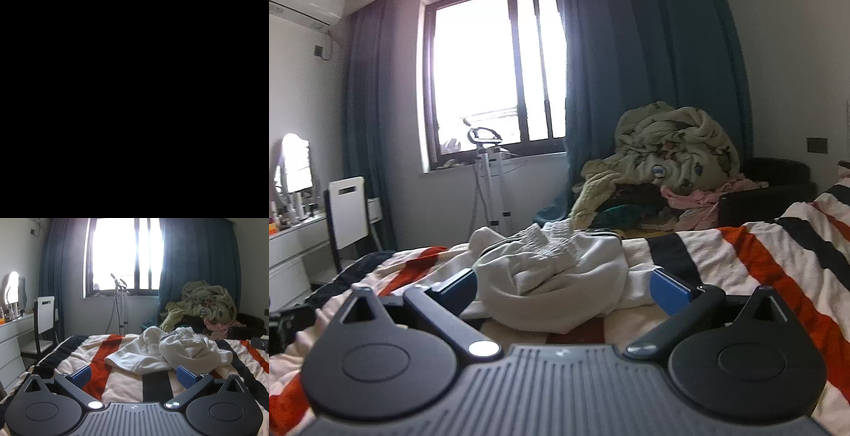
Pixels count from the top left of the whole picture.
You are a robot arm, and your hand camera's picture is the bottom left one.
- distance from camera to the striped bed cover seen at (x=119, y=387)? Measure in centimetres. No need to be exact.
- 37 cm
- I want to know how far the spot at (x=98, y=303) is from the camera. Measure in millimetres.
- 1817 mm
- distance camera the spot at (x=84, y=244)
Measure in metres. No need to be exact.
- 1.66 m
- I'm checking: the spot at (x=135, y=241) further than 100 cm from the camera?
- yes
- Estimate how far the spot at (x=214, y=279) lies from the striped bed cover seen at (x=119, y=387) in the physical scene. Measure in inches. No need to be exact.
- 80 in
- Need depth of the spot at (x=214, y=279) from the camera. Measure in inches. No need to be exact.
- 65 in
